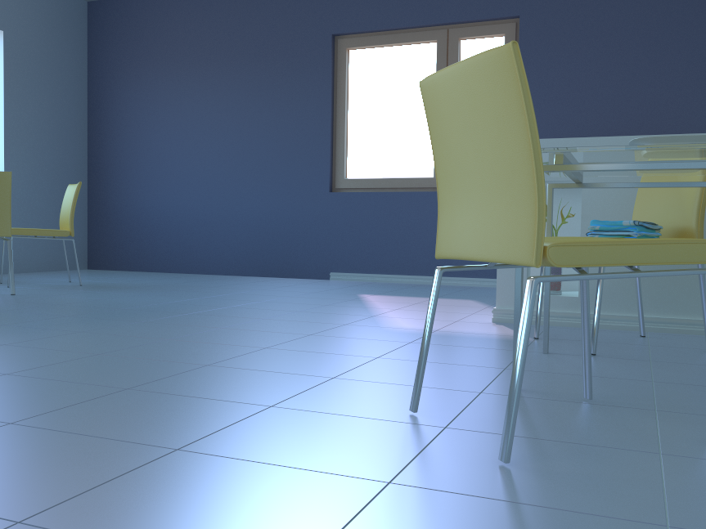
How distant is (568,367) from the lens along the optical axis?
7.03ft

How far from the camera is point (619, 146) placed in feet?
5.45

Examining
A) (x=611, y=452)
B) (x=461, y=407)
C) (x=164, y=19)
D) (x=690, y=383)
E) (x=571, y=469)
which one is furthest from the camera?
(x=164, y=19)

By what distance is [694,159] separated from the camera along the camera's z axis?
6.01 ft

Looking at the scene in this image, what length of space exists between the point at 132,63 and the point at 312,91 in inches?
72.3

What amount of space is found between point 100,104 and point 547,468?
636 cm

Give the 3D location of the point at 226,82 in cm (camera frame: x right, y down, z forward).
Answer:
(-109, -156, 620)

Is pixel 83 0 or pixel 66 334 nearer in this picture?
pixel 66 334

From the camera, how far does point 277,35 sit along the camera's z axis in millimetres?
6005

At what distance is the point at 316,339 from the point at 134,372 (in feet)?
2.64

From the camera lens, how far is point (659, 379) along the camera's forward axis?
1988 mm

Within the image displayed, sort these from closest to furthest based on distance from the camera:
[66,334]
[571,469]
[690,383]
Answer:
[571,469] < [690,383] < [66,334]

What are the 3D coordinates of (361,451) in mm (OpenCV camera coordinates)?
(16, 328, 1270)

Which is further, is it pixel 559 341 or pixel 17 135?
pixel 17 135

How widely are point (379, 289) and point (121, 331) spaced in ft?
8.23

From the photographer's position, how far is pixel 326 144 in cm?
588

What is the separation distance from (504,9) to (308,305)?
9.51 feet

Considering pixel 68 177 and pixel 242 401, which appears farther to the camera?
pixel 68 177

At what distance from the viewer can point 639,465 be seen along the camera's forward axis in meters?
1.23

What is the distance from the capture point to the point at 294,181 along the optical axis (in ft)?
19.7

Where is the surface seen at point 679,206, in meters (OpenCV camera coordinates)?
(1.14, -0.20, 2.57)

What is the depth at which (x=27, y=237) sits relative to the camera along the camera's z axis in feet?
15.2

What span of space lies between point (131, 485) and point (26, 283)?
4345 mm
